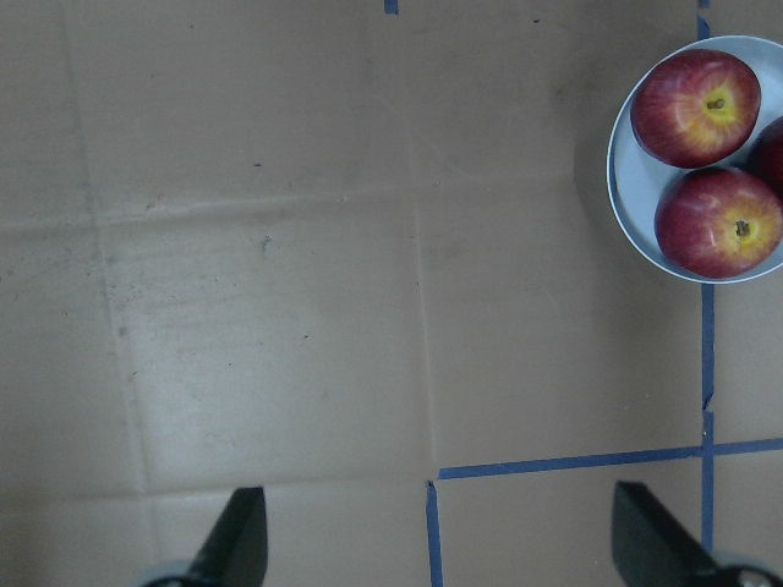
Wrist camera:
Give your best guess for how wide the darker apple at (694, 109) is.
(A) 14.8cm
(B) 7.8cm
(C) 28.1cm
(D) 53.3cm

(B) 7.8cm

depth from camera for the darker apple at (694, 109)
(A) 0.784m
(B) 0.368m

(B) 0.368m

